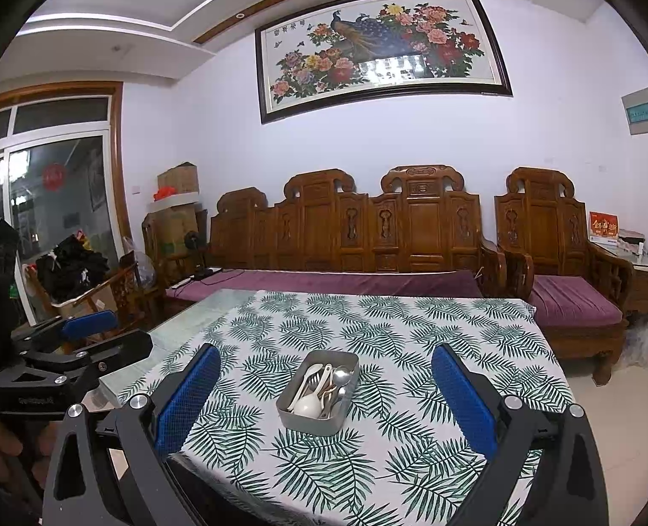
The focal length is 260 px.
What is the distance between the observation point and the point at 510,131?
3.844 ft

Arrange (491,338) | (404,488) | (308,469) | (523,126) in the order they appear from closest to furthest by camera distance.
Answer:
1. (404,488)
2. (308,469)
3. (491,338)
4. (523,126)

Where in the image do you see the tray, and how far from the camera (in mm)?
[304,423], 405 mm

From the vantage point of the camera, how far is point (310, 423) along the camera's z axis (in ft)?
1.31

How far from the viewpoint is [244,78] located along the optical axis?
175.8 centimetres

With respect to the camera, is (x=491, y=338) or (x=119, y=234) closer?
(x=491, y=338)

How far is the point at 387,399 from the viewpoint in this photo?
0.48 m

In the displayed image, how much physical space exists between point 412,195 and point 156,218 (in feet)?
6.73

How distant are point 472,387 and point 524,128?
6.014ft

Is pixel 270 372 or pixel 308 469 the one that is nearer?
pixel 308 469

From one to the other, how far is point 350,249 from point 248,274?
76.7 centimetres

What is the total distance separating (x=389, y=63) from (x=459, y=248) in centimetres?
131.1

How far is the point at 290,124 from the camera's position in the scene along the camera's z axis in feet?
5.73

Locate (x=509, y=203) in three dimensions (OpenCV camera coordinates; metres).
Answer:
(1.124, -0.378, 1.269)

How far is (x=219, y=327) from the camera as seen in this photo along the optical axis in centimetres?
87.7

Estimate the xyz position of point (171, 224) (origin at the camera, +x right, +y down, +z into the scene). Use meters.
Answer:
(-1.280, -0.337, 1.925)

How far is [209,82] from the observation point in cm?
190.1

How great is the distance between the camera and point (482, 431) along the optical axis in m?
0.06
